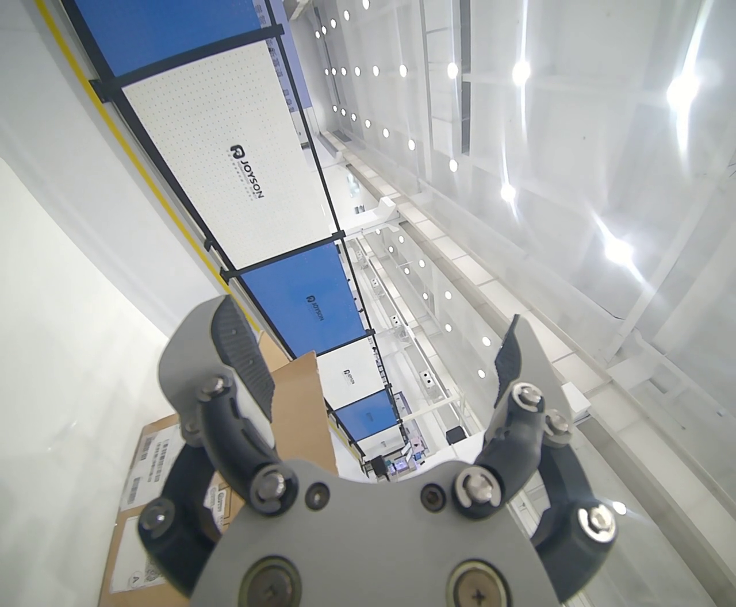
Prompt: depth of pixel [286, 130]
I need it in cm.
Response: approximately 195.5 centimeters

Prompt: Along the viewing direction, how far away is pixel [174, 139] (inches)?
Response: approximately 70.7 inches

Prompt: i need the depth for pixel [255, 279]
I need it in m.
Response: approximately 2.619 meters

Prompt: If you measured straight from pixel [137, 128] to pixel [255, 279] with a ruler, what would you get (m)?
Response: approximately 1.376 meters

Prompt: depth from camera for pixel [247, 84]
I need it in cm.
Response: approximately 173.1 centimeters

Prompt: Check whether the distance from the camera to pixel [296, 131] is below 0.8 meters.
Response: no

